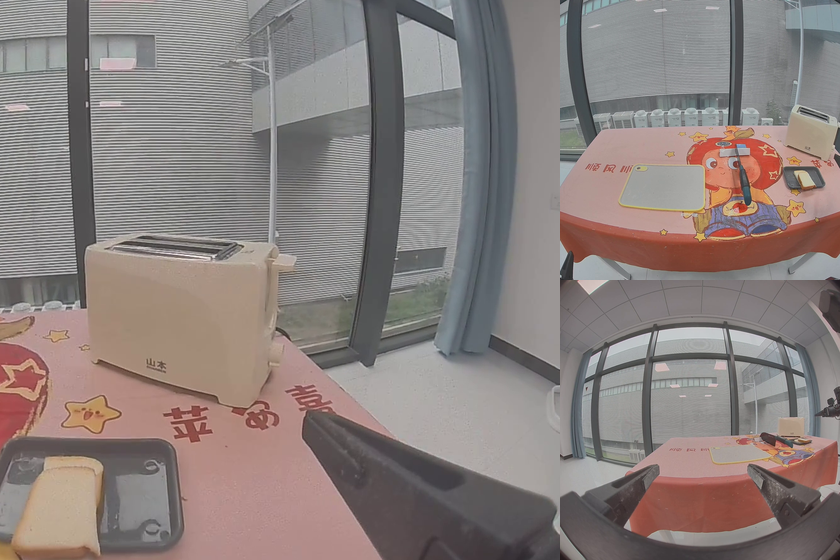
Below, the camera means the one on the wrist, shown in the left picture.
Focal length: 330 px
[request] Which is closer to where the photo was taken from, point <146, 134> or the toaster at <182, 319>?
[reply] the toaster at <182, 319>
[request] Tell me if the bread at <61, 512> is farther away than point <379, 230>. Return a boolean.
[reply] false
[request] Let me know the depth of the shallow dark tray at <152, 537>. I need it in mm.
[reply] roughly 193 mm
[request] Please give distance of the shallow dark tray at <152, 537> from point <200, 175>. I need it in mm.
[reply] roughly 1291 mm
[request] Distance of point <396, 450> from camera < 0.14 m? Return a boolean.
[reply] true
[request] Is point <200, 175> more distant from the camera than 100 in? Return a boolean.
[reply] false
